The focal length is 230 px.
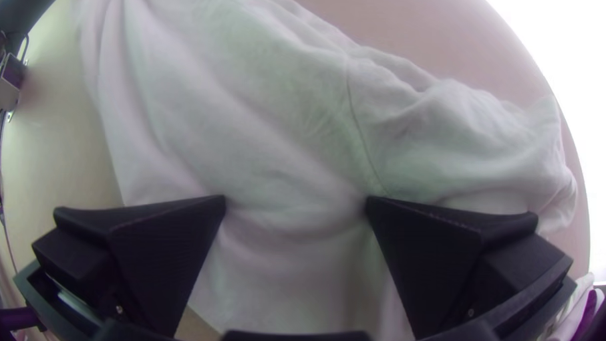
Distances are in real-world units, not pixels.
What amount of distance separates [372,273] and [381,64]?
114 millimetres

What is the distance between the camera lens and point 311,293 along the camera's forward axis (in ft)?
0.333

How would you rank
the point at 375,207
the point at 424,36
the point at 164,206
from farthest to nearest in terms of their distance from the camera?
the point at 424,36 > the point at 375,207 > the point at 164,206

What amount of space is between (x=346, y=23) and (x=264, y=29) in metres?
0.066

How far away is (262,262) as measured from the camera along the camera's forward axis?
10.2cm

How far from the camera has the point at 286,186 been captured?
0.344 feet

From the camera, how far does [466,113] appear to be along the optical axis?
105mm

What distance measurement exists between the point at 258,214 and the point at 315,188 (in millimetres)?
29

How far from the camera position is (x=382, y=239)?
0.093 metres

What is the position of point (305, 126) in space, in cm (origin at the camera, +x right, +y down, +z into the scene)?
(0.1, -2.1, 10.8)

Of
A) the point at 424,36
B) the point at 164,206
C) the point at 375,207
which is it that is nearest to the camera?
the point at 164,206

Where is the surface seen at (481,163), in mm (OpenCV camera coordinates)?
(103, 0, 104)

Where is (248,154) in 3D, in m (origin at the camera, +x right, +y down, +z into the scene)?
(-0.025, -0.007, 0.105)

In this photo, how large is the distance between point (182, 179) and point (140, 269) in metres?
0.064

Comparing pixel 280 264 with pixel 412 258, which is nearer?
pixel 412 258

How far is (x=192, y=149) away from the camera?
105 millimetres

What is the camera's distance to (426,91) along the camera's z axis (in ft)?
0.369

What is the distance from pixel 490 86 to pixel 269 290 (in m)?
0.222

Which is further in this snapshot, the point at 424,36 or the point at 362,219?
the point at 424,36

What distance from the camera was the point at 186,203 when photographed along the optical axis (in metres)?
0.076

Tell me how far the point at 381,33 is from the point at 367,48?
0.024 metres

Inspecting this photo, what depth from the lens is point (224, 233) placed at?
0.103 m

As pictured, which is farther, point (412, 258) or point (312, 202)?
point (312, 202)
